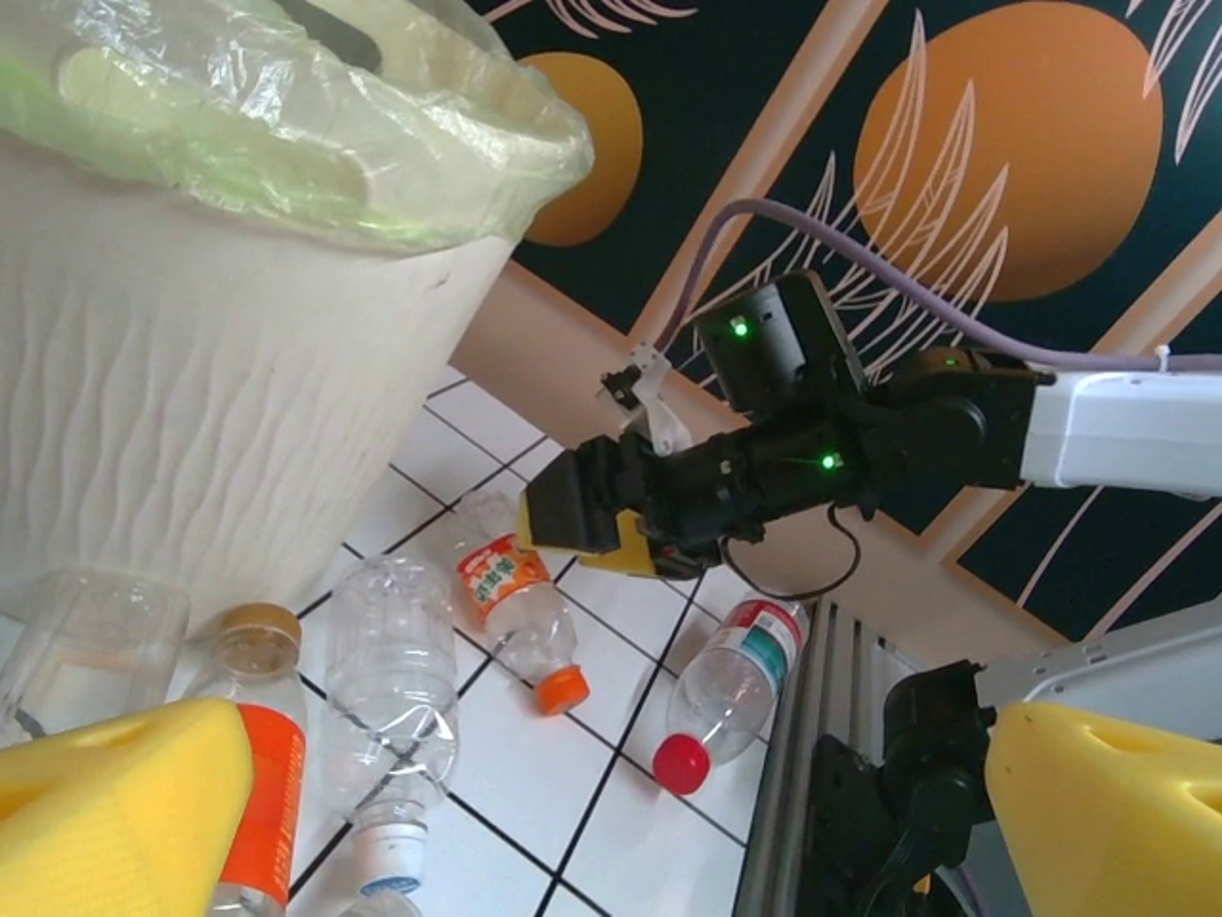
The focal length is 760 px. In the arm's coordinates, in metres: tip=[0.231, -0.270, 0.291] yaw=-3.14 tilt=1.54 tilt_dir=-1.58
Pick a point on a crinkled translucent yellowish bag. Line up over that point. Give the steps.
Crinkled translucent yellowish bag: pixel (367, 123)
Where the gripper would land: below the picture
Error right in the picture ≈ -0.096 m
Error up in the picture ≈ 0.189 m
Picture right, in the arm's axes = (cos(yaw), sin(yaw)) = (cos(-3.14), sin(-3.14)) = (-1.000, -0.002)
Picture up, in the arm's axes = (-sin(yaw), cos(yaw)) = (0.002, -1.000)
Move = error right × picture right + error up × picture up = -0.096 × (-1.000, -0.002) + 0.189 × (0.002, -1.000) = (0.096, -0.189) m
New position = tip + move = (0.231, -0.270) + (0.096, -0.189) = (0.327, -0.459) m
Length of the move = √(0.096² + (-0.189)²) = 0.212 m
Lined up already (within 0.02 m)? 0.212 ≥ 0.02, so no
